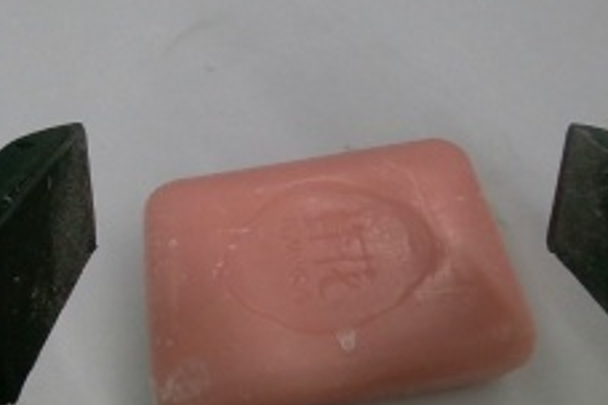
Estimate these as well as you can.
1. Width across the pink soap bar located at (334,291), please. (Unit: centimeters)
Somewhere near 5.1 cm.
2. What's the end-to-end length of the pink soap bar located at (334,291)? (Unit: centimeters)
That's around 7.4 cm.
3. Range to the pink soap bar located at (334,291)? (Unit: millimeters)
I'd say 116 mm.
